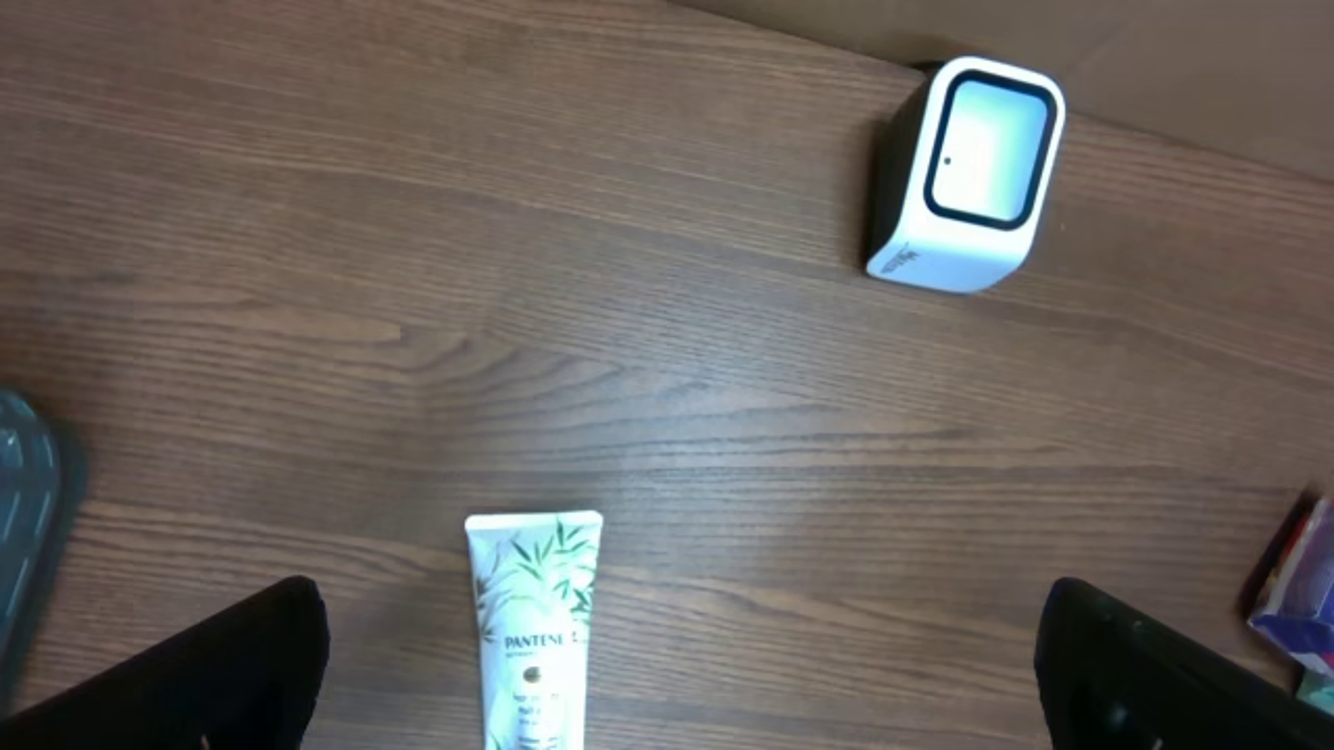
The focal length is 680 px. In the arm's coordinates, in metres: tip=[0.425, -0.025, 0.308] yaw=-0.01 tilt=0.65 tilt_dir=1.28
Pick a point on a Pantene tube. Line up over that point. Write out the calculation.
Pantene tube: at (530, 551)
Going straight down, the gripper lands at: (558, 516)
Gap right in the picture ~ -0.015 m
Gap up in the picture ~ -0.019 m
Picture right, in the arm's axes = (cos(yaw), sin(yaw)) = (cos(-0.01), sin(-0.01)) = (1.000, -0.010)
Picture up, in the arm's axes = (-sin(yaw), cos(yaw)) = (0.010, 1.000)
Move = gap right * picture right + gap up * picture up = -0.015 * (1.000, -0.010) + (-0.019) * (0.010, 1.000) = (-0.015, -0.019) m
Goal = tip + move = (0.425, -0.025) + (-0.015, -0.019) = (0.410, -0.044) m
Length of the move = sqrt((-0.015)**2 + (-0.019)**2) = 0.024 m
Lined up already (within 0.02 m)? 0.024 >= 0.02, so no
